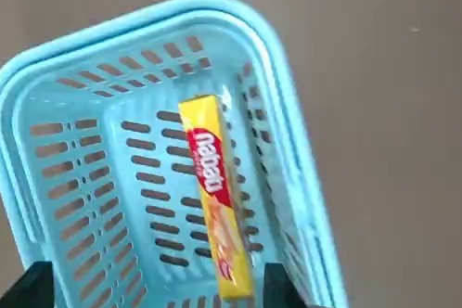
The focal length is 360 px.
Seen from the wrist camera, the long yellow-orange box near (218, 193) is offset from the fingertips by 42 mm to the right.
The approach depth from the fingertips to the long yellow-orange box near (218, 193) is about 186 mm.
